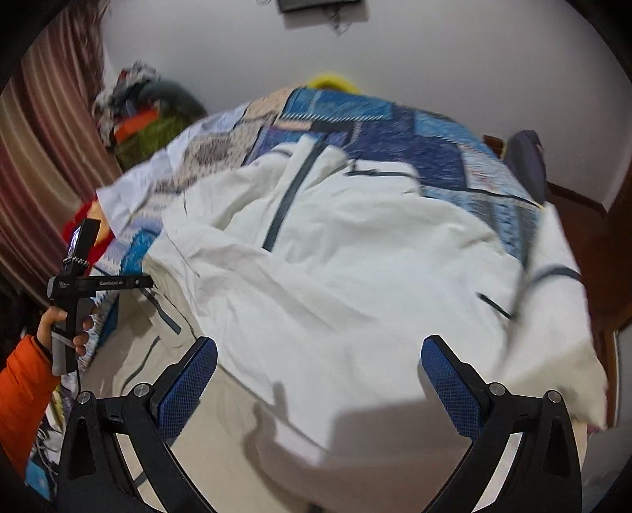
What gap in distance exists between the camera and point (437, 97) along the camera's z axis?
0.924m

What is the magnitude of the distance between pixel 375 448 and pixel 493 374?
9.9 cm

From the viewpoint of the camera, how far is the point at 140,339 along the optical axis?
0.935 feet

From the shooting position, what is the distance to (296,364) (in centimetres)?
19.2

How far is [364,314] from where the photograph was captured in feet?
0.655

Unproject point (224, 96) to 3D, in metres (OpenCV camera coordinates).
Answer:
(-0.606, -1.088, 1.187)

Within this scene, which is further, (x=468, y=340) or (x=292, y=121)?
(x=292, y=121)

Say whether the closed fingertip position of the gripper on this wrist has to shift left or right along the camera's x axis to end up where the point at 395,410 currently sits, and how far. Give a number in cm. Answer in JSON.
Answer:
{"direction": "right", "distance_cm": 5.3}

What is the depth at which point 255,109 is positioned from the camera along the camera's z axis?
21.01 inches

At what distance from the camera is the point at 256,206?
262 mm

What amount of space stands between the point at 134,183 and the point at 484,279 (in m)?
0.784

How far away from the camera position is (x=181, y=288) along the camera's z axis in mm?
289

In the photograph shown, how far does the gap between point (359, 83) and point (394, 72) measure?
0.202 meters

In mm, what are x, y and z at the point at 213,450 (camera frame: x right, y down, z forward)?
(-92, 161, 152)

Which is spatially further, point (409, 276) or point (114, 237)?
point (114, 237)

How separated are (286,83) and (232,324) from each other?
1383 mm

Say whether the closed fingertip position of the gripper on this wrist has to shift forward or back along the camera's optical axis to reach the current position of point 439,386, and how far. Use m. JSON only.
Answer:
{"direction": "back", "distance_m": 0.042}

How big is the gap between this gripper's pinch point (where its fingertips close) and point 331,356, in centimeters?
6.9

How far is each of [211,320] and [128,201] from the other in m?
0.515

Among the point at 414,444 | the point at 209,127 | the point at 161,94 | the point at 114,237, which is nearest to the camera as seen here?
the point at 414,444

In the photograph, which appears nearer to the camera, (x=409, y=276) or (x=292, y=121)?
(x=409, y=276)

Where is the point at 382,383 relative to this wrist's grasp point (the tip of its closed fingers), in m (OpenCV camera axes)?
(0.046, 0.051, 0.032)

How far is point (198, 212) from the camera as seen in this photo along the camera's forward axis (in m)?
0.304

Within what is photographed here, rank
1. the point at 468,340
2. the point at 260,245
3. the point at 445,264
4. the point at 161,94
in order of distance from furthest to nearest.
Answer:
the point at 161,94
the point at 260,245
the point at 445,264
the point at 468,340

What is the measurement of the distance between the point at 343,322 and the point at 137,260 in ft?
1.272

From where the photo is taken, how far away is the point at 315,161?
0.260 m

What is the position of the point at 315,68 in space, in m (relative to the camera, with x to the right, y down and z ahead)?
(-0.018, -1.054, 0.972)
